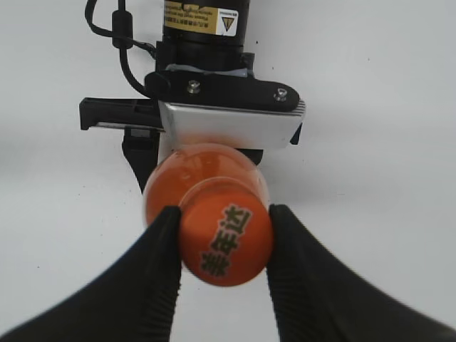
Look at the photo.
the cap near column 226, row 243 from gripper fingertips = 1.9 cm.
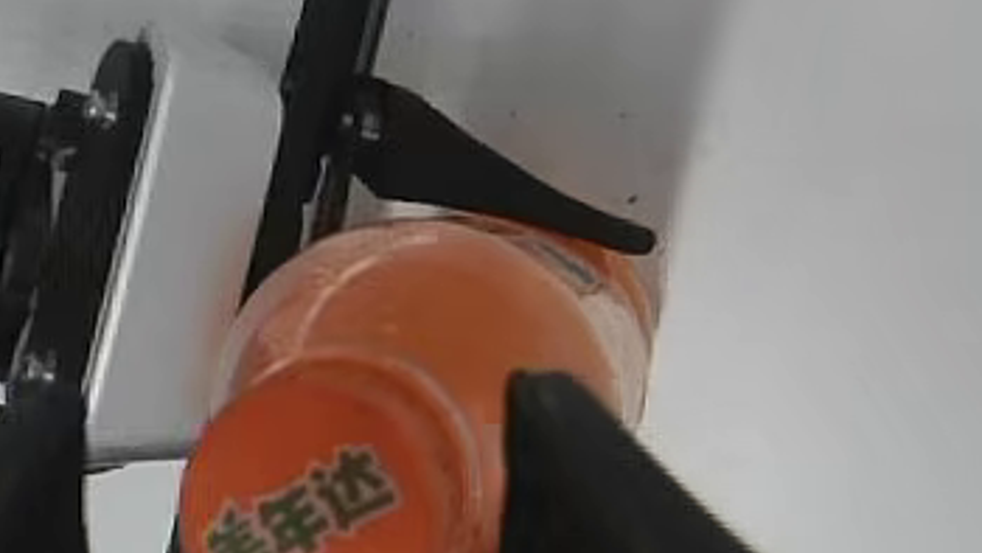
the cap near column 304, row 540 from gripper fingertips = 2.2 cm.
